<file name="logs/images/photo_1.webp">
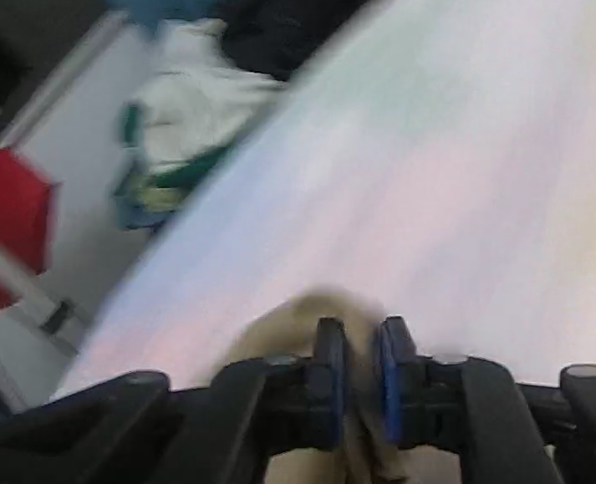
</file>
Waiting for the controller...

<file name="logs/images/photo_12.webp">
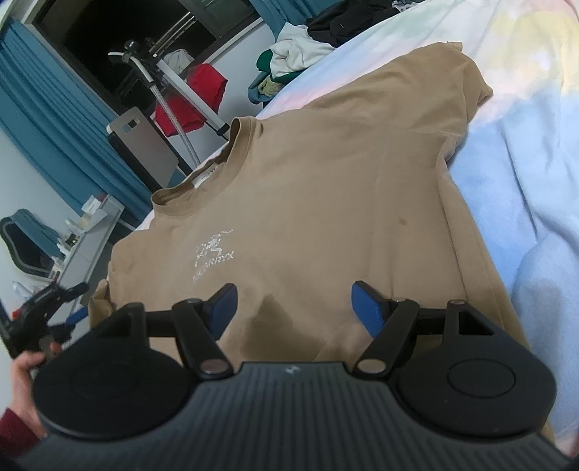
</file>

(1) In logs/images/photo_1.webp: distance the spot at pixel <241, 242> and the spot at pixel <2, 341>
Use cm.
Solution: 125.5
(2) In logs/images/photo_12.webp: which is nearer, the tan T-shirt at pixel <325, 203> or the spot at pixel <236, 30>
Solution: tan T-shirt at pixel <325, 203>
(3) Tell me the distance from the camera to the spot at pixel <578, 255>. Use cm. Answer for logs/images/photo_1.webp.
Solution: 17.7
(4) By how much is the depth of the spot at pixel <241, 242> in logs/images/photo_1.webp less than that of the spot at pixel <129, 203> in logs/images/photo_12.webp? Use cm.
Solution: 135.7
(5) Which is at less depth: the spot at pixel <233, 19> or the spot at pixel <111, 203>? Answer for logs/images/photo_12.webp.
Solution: spot at pixel <233, 19>
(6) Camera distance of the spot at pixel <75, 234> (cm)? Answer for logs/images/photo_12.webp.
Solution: 139.2
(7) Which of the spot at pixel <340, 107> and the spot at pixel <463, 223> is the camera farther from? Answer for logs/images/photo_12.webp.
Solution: spot at pixel <340, 107>
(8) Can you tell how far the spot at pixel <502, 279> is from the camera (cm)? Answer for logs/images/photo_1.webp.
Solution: 19.5
